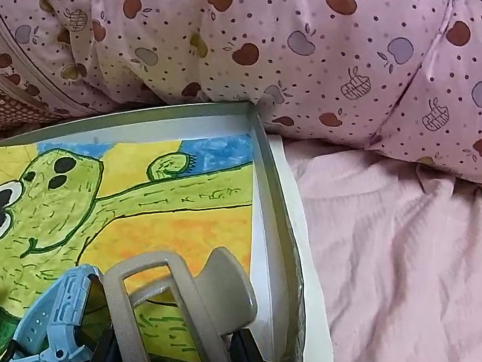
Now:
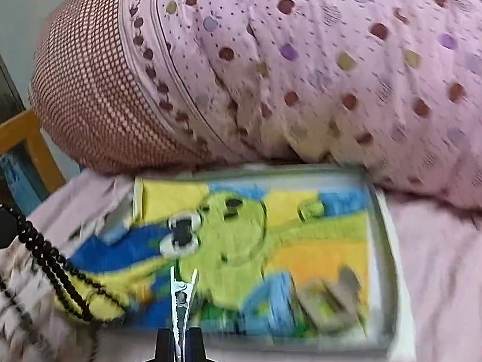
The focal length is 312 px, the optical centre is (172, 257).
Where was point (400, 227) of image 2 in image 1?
[306, 188]
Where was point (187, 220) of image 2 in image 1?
[7, 193]
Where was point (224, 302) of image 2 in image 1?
[19, 313]
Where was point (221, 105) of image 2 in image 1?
[48, 36]
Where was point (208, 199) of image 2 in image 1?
[35, 163]
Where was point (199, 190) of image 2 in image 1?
[27, 153]
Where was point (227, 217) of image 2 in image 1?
[51, 185]
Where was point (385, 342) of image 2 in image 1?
out of view
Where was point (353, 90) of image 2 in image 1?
out of view
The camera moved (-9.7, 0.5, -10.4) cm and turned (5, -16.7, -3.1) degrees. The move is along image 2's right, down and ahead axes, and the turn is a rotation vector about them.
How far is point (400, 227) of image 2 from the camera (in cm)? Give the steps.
Same point in image 1: (306, 188)
Lens distortion: too large to triangulate
Depth by eye ≈ 28.9 cm
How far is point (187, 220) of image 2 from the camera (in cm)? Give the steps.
Same point in image 1: (7, 193)
Lens distortion: too large to triangulate
Depth by eye ≈ 42.5 cm
